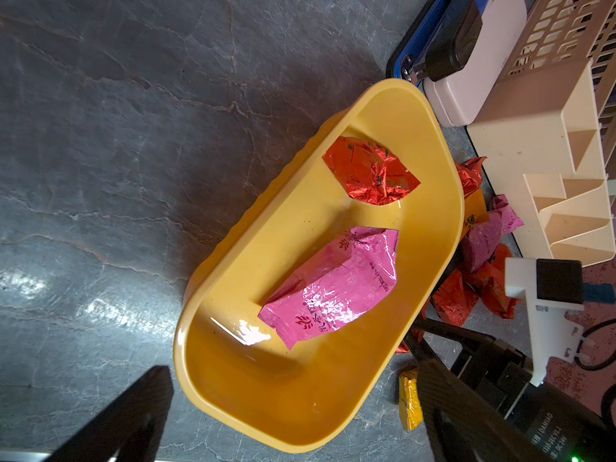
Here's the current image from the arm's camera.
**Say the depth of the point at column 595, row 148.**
About 32.7 centimetres.

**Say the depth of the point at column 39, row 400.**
About 15.2 centimetres.

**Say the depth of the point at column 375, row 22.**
About 24.1 centimetres.

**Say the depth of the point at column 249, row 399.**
About 18.3 centimetres.

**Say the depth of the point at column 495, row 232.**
About 35.0 centimetres.

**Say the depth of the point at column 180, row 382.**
About 13.2 centimetres.

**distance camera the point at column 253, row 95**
About 19.3 centimetres.

